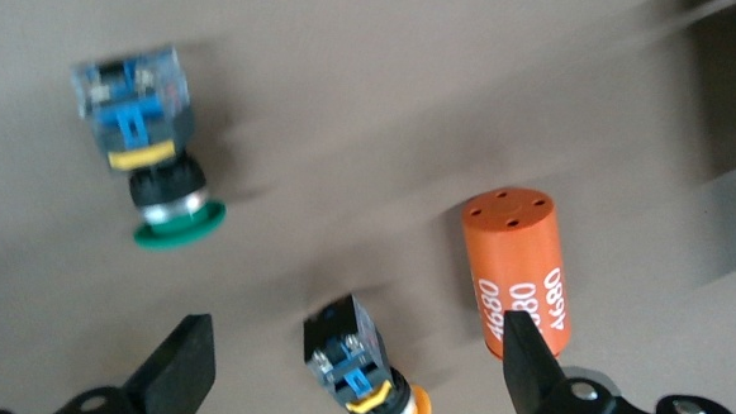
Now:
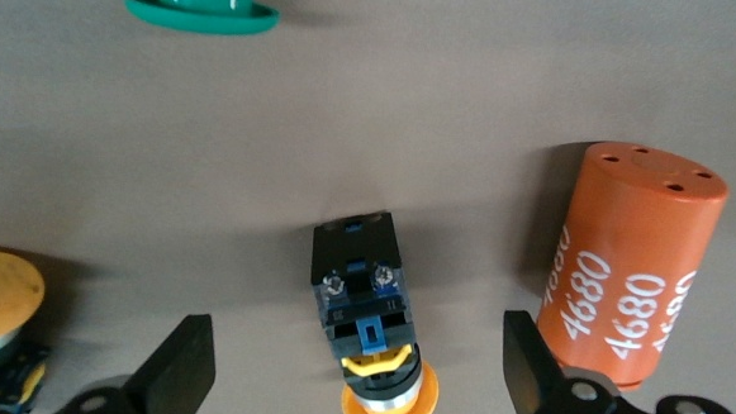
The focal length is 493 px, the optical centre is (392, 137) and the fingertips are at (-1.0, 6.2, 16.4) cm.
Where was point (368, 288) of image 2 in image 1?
[342, 353]
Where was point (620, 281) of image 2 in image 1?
[506, 293]
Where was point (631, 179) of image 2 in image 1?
[487, 226]
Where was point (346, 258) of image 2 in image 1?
[324, 337]
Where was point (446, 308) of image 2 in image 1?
[422, 343]
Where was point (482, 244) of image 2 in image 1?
[426, 292]
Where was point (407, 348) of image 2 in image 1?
[386, 384]
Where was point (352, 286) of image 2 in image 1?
[332, 355]
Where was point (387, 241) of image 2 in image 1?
[348, 316]
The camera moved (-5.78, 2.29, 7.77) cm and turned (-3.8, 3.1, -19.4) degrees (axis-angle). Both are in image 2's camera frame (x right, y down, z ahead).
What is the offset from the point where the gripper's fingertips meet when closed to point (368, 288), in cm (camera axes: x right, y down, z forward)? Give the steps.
Match in image 1: (342, 353)
Lens distortion: small
Corrected for the turn = (342, 353) rotated by (3.8, -3.1, 19.4) degrees = (254, 285)
Shift in x = 254 - 368 = -114 px
Pixels from centre = 254 - 392 = -138 px
Depth = (focal length × move right - pixels from centre × move ahead) / shift = (493 × (-5.78) - (-138) × 7.77) / (-114) = (-2849.54 - (-1072.26)) / (-114) = -1777.28 / (-114) = 15.6 cm
Right of the camera = (x - centre x) × depth / focal length = (368 - 392) × 15.6 / 493 = -0.8 cm
Down from the camera = (y - centre y) × depth / focal length = (288 - 137) × 15.6 / 493 = 4.8 cm
Offset = (right, down, depth) - fingertips = (-0.8, 4.8, 15.6) - (-1.0, 6.2, 16.4) = (0.2, -1.4, -0.8) cm
Would the fingertips close on that exact spot? maybe
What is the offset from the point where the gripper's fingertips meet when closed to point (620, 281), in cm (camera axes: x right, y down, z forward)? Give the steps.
Match in image 1: (506, 293)
Lens distortion: small
Corrected for the turn = (506, 293) rotated by (3.8, -3.1, 19.4) degrees = (426, 281)
Shift in x = 426 - 620 = -194 px
Pixels from centre = 426 - 392 = 34 px
Depth = (focal length × move right - pixels from centre × move ahead) / shift = (493 × (-5.78) - 34 × 7.77) / (-194) = (-2849.54 - 264.18) / (-194) = -3113.72 / (-194) = 16.1 cm
Right of the camera = (x - centre x) × depth / focal length = (620 - 392) × 16.1 / 493 = 7.4 cm
Down from the camera = (y - centre y) × depth / focal length = (281 - 137) × 16.1 / 493 = 4.7 cm
Offset = (right, down, depth) - fingertips = (7.4, 4.7, 16.1) - (-1.0, 6.2, 16.4) = (8.4, -1.5, -0.3) cm
Would the fingertips close on that exact spot? no
